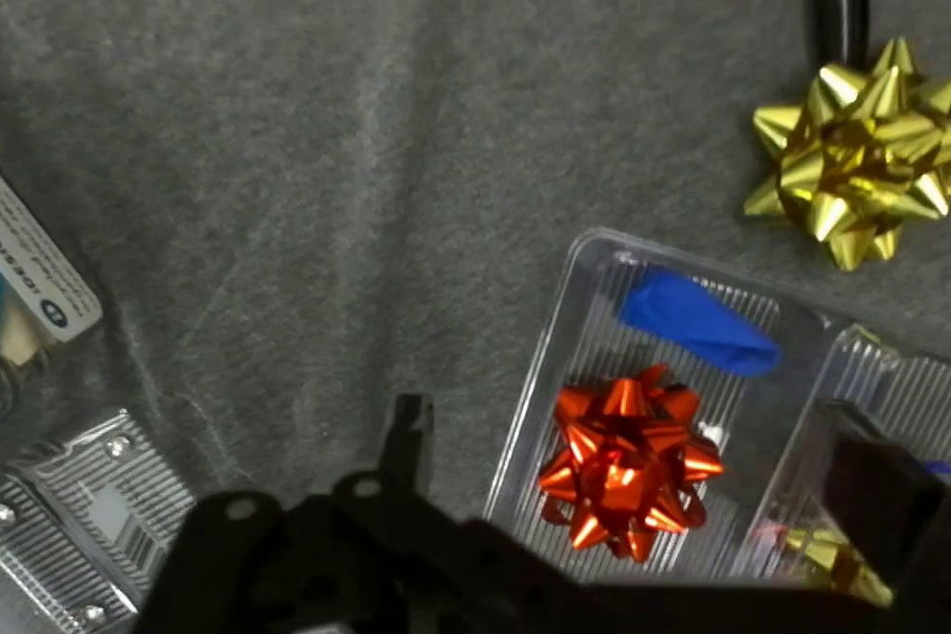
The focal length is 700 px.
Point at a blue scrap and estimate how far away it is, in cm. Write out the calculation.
Position in the image: (697, 321)
Edge pixels: (631, 289), (779, 357)
Apparent size = √((779 - 631)² + (357 - 289)²) = 163 px
Actual size ≈ 5.9 cm
Distance = focal length · actual size / apparent size = 700 · 5.9 / 163 = 25.3 cm
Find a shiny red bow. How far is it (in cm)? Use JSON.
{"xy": [628, 470], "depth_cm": 23.4}
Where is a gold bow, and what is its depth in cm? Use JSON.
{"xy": [866, 158], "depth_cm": 22.1}
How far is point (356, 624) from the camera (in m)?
0.115
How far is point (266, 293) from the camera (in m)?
0.244
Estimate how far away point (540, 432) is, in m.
0.264
